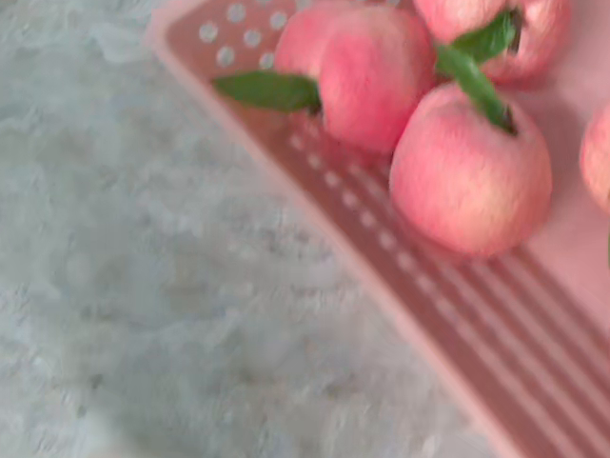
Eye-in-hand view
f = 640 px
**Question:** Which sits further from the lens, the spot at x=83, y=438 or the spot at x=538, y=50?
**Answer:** spot at x=83, y=438

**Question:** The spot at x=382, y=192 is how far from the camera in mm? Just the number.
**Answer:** 327

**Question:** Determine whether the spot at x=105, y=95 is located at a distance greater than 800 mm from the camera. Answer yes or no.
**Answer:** no

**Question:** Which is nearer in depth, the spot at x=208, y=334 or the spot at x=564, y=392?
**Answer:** spot at x=564, y=392

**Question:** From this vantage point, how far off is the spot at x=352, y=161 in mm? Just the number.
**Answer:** 332

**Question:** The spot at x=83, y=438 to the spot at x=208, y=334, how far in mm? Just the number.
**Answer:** 69

